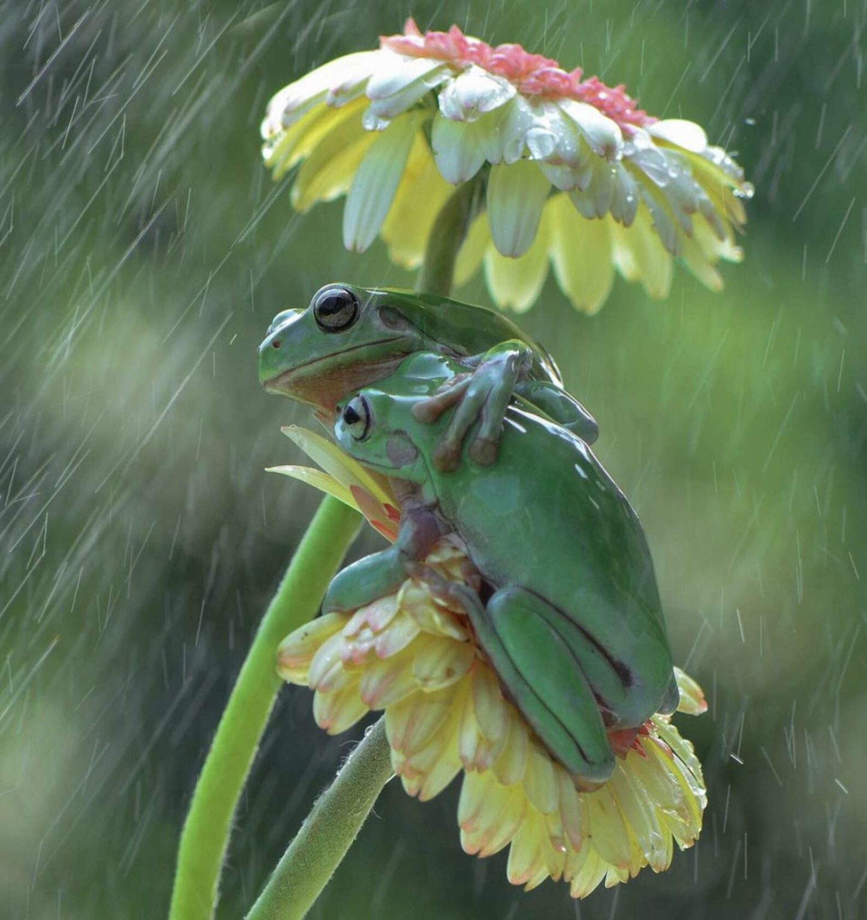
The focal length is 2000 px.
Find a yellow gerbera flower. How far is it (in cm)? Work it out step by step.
Pixel: (531, 156)
Endpoints: (269, 108), (741, 226)
Apparent size = sqrt((741 - 269)**2 + (226 - 108)**2) = 487 px
Real size ~ 8.0 cm
Depth = focal length * real size / apparent size = 2000 * 8.0 / 487 = 32.9 cm
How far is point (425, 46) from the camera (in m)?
0.327
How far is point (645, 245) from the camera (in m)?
0.379
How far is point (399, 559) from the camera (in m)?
0.273
